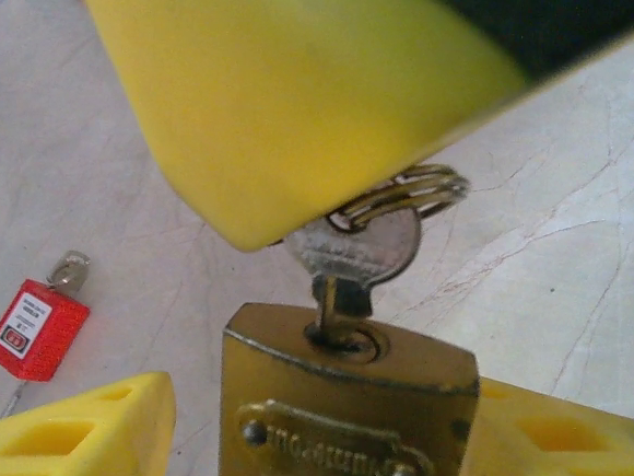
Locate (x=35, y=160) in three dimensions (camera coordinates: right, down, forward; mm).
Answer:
(-218, -60, 320)

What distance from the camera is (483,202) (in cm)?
20.5

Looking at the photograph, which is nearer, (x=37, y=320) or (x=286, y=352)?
(x=286, y=352)

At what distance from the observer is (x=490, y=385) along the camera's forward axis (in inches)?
3.29

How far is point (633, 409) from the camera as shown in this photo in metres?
0.158

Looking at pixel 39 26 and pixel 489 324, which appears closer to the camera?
pixel 489 324

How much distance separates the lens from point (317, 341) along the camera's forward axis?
0.066 metres

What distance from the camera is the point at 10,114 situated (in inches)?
14.06

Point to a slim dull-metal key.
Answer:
[354, 248]

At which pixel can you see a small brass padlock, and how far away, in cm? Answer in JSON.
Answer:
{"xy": [342, 407], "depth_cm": 5.9}

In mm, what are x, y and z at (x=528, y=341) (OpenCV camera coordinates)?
(85, 42, 176)

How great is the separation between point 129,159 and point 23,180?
0.322ft

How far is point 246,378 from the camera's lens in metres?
0.063

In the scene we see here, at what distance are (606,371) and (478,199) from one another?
0.086 meters

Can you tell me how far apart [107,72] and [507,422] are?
14.74 inches

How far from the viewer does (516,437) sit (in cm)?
6.5

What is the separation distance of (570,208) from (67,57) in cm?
40.6

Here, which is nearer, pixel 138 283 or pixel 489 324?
pixel 489 324

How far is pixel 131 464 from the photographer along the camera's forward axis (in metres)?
0.071
